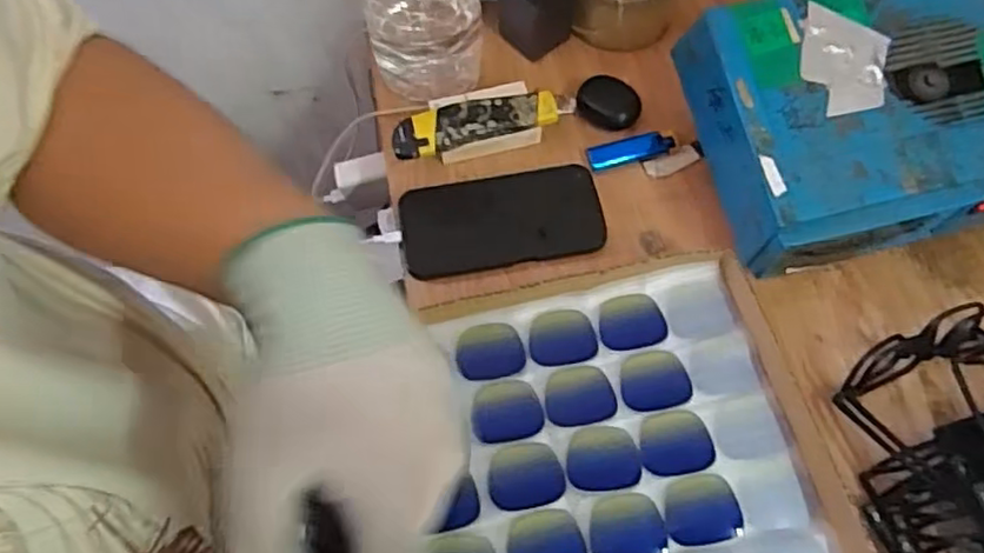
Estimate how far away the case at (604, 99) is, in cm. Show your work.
Edges: (574, 102), (642, 102)
Physical span parallel to the image plane ≈ 6.1 cm
Span in the image = 642 - 574 = 68 px
Focal length ≈ 760 px
Distance from the camera = focal length · physical span / span in the image = 760 · 6.1 / 68 = 68.2 cm
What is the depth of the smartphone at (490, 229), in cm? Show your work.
Edges: (402, 237), (602, 206)
Physical span parallel to the image plane ≈ 17.1 cm
Span in the image = √((602 - 402)² + (237 - 206)²) = 202 px
Distance from the camera = focal length · physical span / span in the image = 760 · 17.1 / 202 = 64.3 cm
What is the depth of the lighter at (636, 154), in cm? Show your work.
Edges: (587, 162), (675, 140)
Physical span parallel to the image plane ≈ 8.0 cm
Span in the image = √((675 - 587)² + (162 - 140)²) = 91 px
Distance from the camera = focal length · physical span / span in the image = 760 · 8.0 / 91 = 66.8 cm
